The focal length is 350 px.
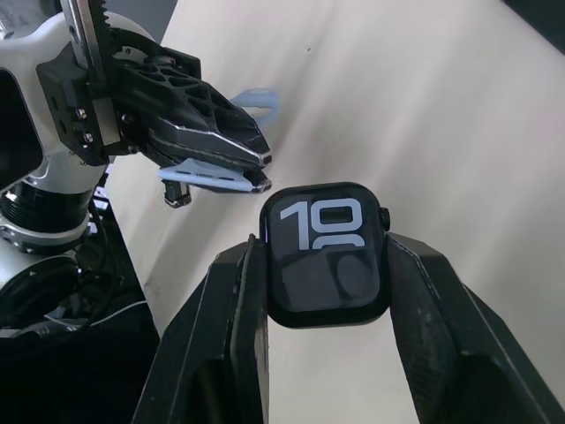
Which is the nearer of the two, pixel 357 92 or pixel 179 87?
pixel 179 87

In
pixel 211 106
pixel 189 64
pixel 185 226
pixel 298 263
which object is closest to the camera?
pixel 298 263

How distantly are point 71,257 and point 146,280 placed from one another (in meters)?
0.07

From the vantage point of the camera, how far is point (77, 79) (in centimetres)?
12.5

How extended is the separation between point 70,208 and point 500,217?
0.945 feet

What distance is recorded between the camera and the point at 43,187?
0.25 metres

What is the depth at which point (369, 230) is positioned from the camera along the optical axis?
0.307ft

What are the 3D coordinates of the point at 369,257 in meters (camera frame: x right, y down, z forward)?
(0.022, 0.012, 0.091)

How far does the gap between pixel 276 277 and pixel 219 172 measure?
1.76 inches

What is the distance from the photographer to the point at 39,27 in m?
0.15

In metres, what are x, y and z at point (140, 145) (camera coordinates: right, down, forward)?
(-0.060, -0.027, 0.143)

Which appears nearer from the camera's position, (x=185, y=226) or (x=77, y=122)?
(x=77, y=122)

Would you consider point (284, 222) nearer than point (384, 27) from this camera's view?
Yes

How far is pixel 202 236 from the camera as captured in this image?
290 mm

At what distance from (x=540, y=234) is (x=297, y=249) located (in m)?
0.09

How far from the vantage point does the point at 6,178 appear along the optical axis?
142 mm

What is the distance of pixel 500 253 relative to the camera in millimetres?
127

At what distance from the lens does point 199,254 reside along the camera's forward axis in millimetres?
285

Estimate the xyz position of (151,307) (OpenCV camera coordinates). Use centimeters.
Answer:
(-12.4, 9.1, 32.3)

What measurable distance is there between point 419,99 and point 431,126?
1.8cm

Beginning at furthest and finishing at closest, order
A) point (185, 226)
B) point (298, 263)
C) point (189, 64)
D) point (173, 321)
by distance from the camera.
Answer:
point (185, 226)
point (189, 64)
point (298, 263)
point (173, 321)

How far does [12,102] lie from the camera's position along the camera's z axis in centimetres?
13.3

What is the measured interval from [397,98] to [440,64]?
2.4 centimetres
